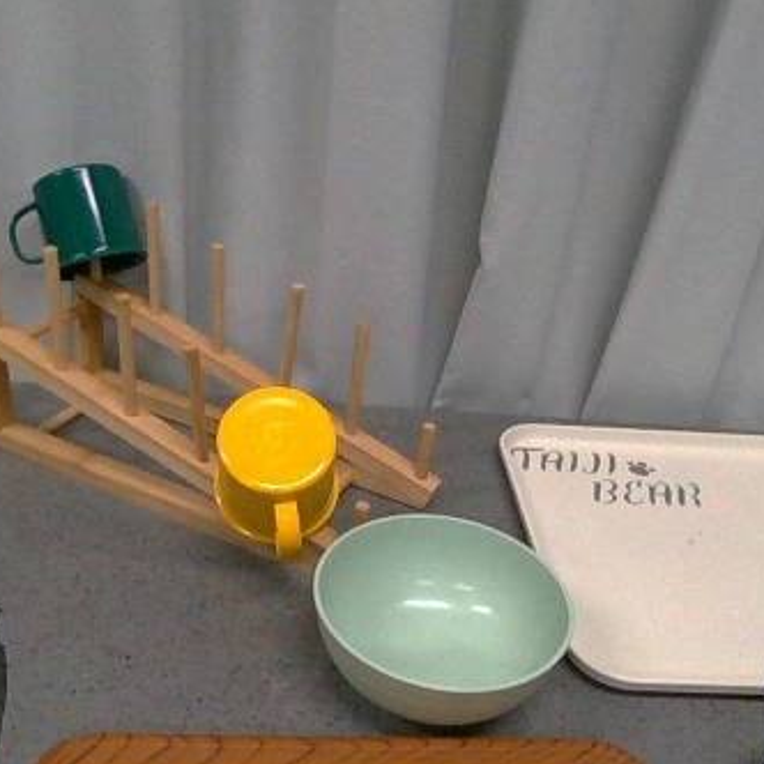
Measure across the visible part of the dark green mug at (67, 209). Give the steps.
Real size ≈ 7.1 cm
Edges: (58, 172), (83, 270)
Apparent size = √((83 - 58)² + (270 - 172)²) = 101 px
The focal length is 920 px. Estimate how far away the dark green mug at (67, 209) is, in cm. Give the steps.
Depth = focal length · real size / apparent size = 920 · 7.1 / 101 = 64.7 cm
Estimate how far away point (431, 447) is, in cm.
63.2
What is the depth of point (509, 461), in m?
0.696
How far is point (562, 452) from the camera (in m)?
0.726
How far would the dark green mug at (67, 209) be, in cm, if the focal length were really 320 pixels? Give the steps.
Depth = focal length · real size / apparent size = 320 · 7.1 / 101 = 22.5 cm
